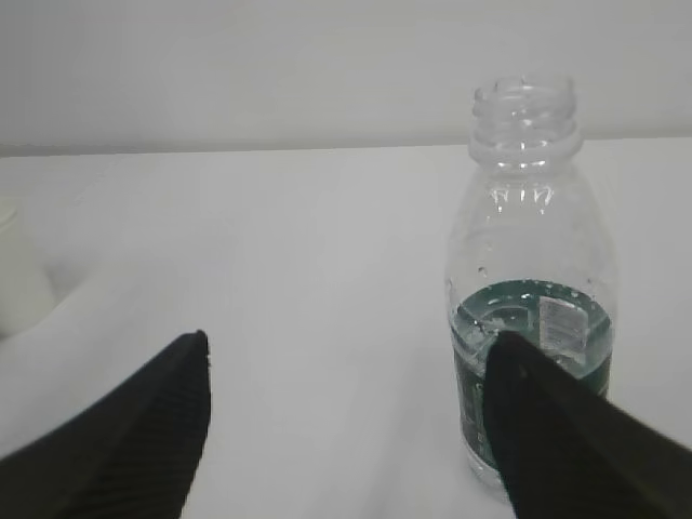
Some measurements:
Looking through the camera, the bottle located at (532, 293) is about 0.179 metres away.
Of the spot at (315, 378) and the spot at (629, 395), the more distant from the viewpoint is the spot at (315, 378).
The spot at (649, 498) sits 0.063 metres from the camera.
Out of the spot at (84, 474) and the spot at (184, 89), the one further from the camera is the spot at (184, 89).
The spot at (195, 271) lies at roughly 0.416 metres from the camera.
